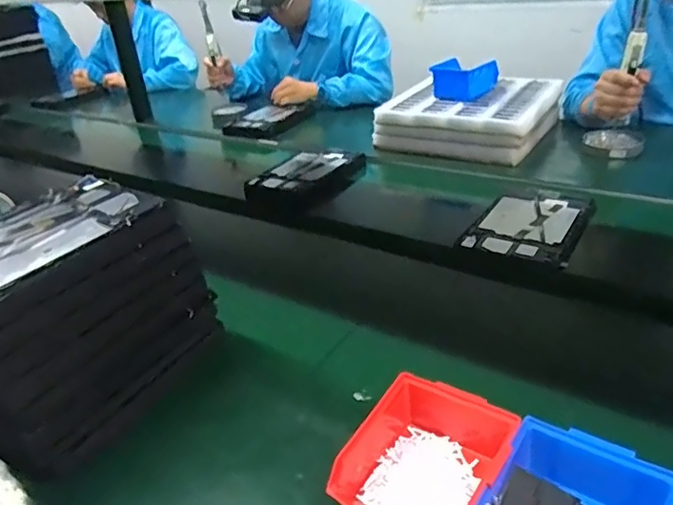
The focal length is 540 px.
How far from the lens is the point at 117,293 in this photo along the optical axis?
55.2cm

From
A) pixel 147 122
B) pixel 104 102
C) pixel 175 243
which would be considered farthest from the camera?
pixel 104 102

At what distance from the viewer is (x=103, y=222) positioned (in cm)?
55.3

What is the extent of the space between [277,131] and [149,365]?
100.7 centimetres

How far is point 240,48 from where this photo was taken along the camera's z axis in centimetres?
173.5

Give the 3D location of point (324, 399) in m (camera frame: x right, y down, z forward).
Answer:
(-0.014, 0.169, 0.626)

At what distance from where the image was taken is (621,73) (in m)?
1.01

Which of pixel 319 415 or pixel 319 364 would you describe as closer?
pixel 319 415

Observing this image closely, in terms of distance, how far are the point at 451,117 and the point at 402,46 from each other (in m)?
1.35

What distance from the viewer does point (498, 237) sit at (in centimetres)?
85.5

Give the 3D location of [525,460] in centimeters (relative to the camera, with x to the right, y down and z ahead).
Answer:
(16.2, 17.9, 46.7)

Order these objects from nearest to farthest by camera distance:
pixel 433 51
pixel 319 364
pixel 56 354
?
pixel 56 354 → pixel 319 364 → pixel 433 51

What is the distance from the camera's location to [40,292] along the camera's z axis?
0.48m

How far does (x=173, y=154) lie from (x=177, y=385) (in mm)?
1778

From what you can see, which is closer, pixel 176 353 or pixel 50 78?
pixel 176 353

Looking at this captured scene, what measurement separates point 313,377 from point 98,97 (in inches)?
74.22

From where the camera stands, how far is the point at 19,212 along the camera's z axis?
595 mm

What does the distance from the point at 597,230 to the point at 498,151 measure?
0.25m

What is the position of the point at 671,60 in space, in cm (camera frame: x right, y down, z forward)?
(73.6, -42.2, 119.5)

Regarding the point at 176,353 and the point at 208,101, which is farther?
the point at 208,101

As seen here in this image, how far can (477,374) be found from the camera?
635mm

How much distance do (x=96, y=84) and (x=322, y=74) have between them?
1.00 m

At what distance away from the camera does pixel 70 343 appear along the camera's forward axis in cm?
52.2
